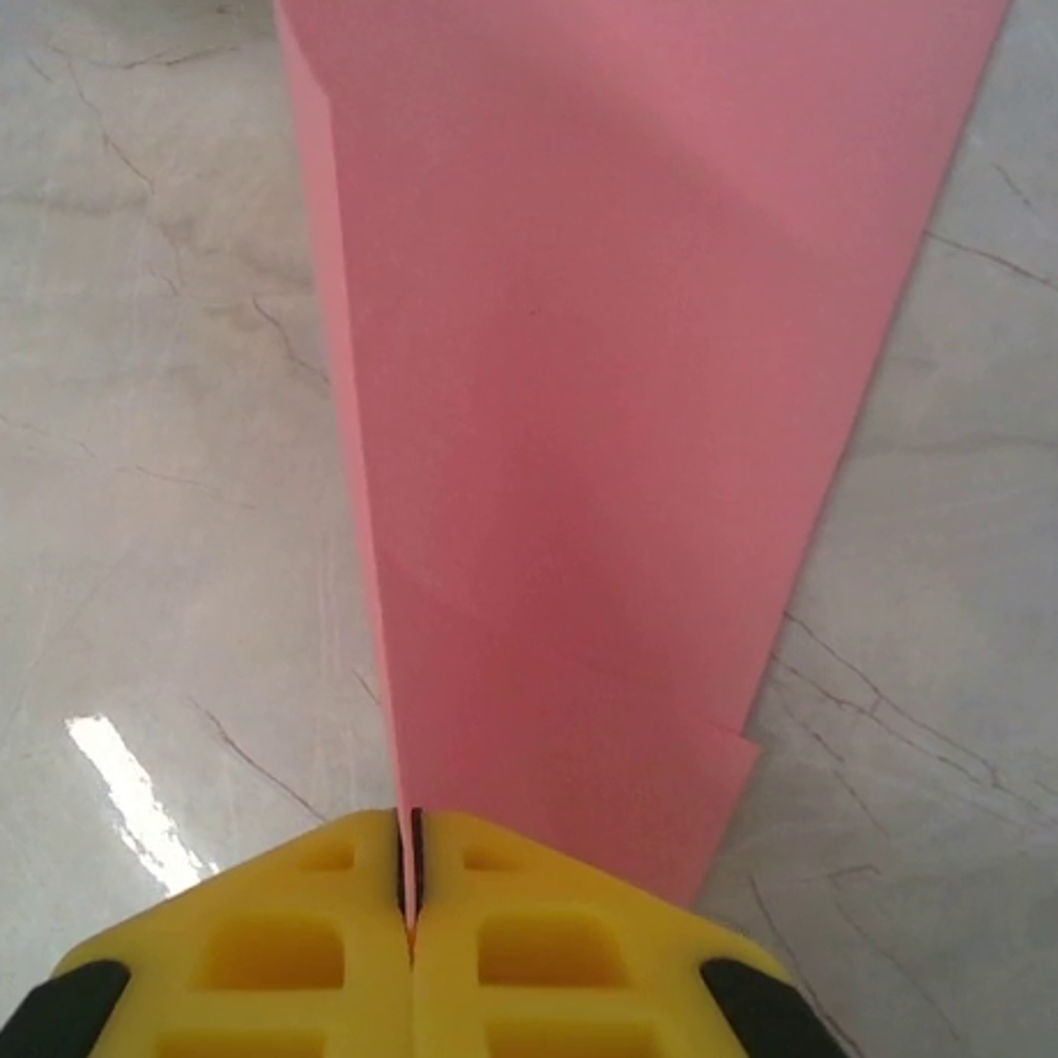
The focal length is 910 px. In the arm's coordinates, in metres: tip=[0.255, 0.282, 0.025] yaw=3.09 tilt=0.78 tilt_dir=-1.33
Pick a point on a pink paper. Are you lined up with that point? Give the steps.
Pink paper: at (622, 198)
Spot straight below the gripper: (449, 852)
Gap right in the image ≈ 0.026 m
Gap up in the image ≈ 0.081 m
Image right, in the arm's axes = (cos(yaw), sin(yaw)) = (cos(3.09), sin(3.09)) = (-0.999, 0.052)
Image up, in the arm's axes = (-sin(yaw), cos(yaw)) = (-0.052, -0.999)
Move = gap right × image right + gap up × image up = 0.026 × (-0.999, 0.052) + 0.081 × (-0.052, -0.999) = (-0.030, -0.080) m
Target = tip + move = (0.255, 0.282) + (-0.030, -0.080) = (0.225, 0.202) m
Distance to move = √((-0.030)² + (-0.080)²) = 0.085 m
Lined up (within 0.02 m)? 0.085 ≥ 0.02, so no
